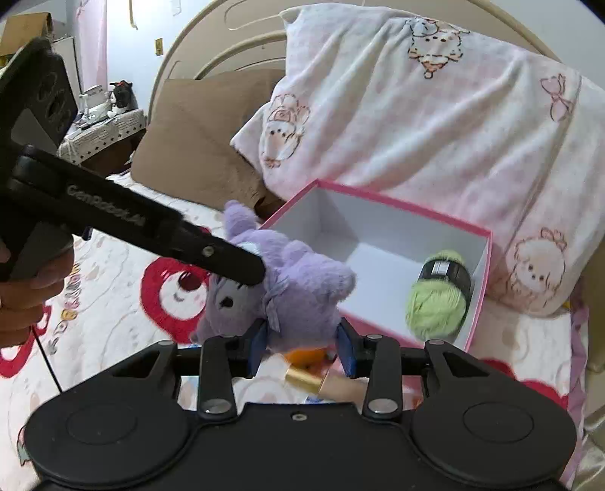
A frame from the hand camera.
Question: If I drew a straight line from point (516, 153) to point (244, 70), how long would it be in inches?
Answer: 23.6 in

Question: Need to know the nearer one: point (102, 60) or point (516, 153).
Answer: point (516, 153)

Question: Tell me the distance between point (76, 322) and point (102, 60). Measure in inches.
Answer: 73.3 in

